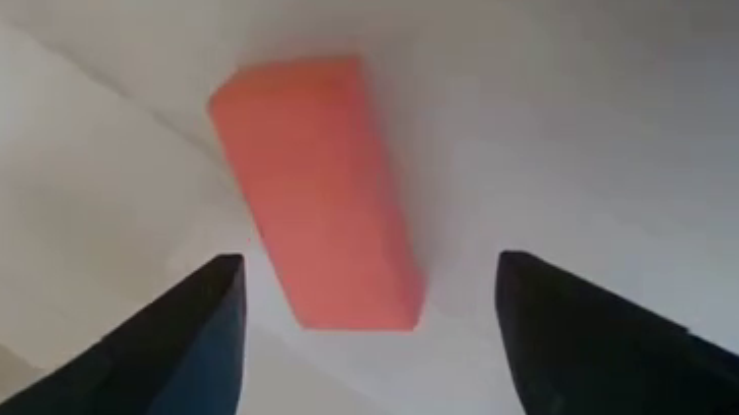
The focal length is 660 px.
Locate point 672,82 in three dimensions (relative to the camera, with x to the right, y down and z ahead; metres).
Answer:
(0.049, -0.021, 0.113)

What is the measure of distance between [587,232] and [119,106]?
107 mm

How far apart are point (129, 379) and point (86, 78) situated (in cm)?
10.6

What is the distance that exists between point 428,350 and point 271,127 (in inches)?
2.86

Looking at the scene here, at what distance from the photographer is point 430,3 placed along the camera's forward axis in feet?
0.384

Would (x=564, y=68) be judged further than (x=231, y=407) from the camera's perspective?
Yes

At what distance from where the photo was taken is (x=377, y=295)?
0.146m

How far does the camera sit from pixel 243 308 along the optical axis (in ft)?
0.338

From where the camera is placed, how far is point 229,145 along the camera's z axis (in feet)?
0.439

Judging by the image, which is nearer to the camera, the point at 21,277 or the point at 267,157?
the point at 267,157

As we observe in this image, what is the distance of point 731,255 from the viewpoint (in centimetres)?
12.8

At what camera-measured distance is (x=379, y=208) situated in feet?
0.446

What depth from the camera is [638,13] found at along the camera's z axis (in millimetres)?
108

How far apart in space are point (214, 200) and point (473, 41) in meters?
0.076

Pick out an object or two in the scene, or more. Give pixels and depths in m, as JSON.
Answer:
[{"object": "red block", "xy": [320, 192], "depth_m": 0.134}]

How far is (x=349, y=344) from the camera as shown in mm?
176

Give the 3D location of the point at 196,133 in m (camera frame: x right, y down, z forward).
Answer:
(-0.040, -0.017, 0.150)

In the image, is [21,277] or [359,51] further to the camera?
[21,277]
